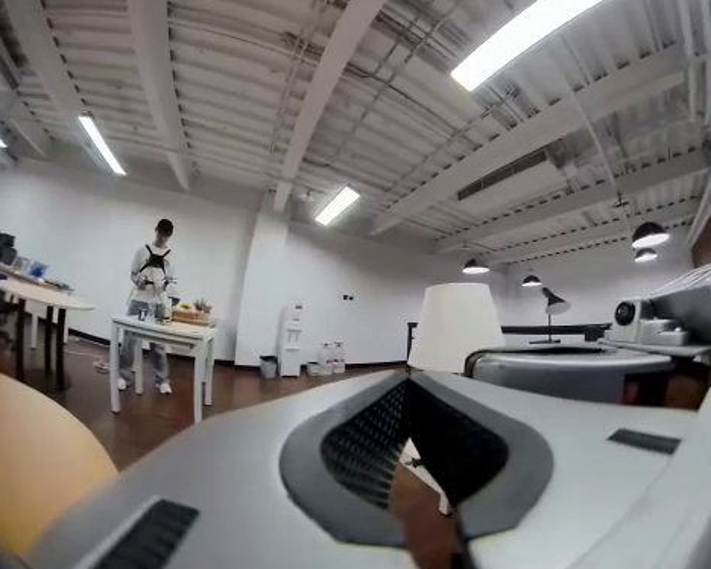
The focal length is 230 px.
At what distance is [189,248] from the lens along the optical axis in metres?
3.068

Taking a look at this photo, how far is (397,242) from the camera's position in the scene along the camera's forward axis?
14.949ft

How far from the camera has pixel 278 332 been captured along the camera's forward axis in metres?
3.457

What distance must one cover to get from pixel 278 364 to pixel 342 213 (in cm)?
269.4

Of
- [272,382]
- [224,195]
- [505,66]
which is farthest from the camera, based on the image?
[224,195]

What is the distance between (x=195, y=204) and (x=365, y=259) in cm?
296.2

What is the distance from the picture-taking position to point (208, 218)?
3.197 metres

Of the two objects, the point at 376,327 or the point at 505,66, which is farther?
the point at 376,327

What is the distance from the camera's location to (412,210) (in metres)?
3.114

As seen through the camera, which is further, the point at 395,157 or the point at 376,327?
the point at 376,327

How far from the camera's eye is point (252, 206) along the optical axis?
3489 millimetres

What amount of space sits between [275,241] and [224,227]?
827mm

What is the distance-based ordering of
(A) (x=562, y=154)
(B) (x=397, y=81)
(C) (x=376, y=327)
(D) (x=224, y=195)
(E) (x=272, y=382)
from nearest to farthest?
(B) (x=397, y=81) → (A) (x=562, y=154) → (E) (x=272, y=382) → (D) (x=224, y=195) → (C) (x=376, y=327)

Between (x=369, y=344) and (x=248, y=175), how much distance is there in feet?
11.229

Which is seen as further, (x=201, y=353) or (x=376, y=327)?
(x=376, y=327)

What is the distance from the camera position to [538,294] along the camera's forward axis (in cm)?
411.5

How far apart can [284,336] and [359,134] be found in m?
2.782

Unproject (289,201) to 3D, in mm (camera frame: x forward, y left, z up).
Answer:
(3588, 1111, 1324)

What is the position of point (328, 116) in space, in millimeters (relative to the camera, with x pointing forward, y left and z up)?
(1909, 322, 1625)

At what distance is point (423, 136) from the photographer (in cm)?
199.1

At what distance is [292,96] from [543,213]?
3779 mm

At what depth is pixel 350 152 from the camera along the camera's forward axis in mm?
2435

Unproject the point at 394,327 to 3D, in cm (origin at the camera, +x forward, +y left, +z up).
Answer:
(439.3, -73.7, -85.2)
